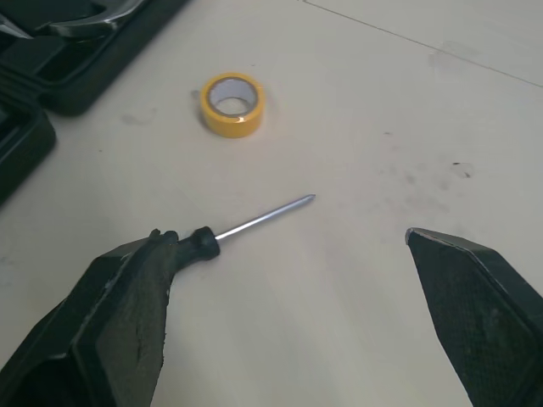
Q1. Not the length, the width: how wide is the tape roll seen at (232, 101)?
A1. 45 millimetres.

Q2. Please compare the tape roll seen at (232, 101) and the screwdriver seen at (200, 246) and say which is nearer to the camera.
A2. The screwdriver.

